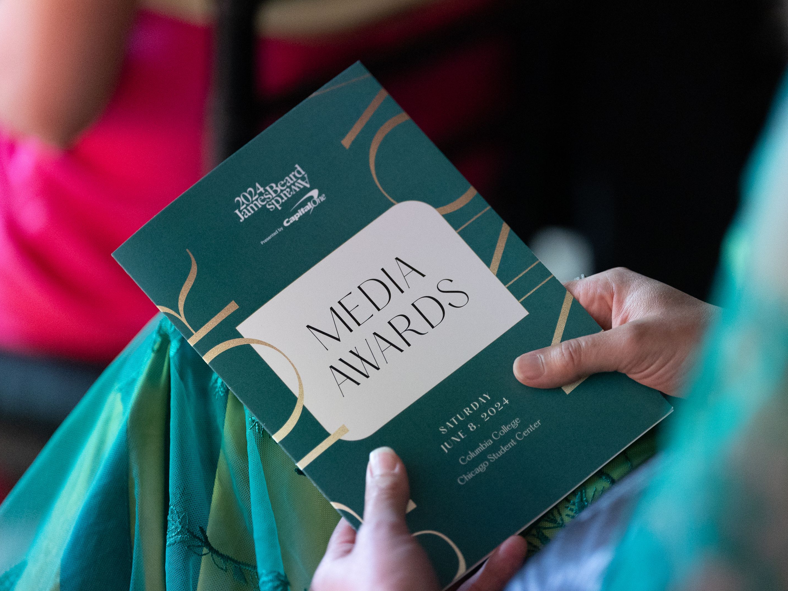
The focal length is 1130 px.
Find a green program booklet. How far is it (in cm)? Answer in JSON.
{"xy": [386, 319], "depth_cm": 48.8}
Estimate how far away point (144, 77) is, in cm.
67.0
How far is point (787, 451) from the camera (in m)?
0.32
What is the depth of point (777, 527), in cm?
32.3
